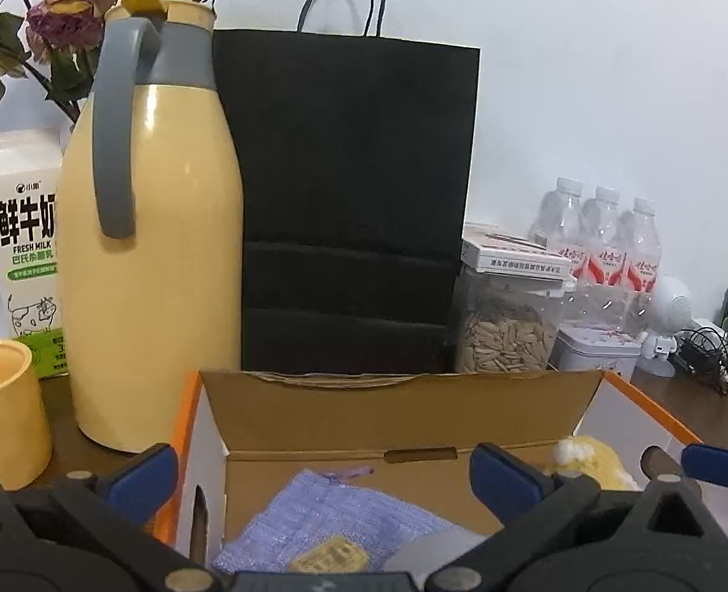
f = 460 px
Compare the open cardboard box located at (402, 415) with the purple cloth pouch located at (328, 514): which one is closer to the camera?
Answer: The purple cloth pouch
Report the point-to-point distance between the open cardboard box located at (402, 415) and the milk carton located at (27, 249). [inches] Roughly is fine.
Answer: Roughly 13 inches
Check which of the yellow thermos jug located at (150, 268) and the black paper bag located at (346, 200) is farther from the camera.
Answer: The black paper bag
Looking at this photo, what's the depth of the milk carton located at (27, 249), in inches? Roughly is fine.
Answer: Roughly 12 inches
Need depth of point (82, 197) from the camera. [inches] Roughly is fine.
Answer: Roughly 9 inches
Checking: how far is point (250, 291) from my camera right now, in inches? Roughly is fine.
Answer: Roughly 16 inches
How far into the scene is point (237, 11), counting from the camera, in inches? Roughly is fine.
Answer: Roughly 17 inches
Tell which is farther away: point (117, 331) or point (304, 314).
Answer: Point (304, 314)
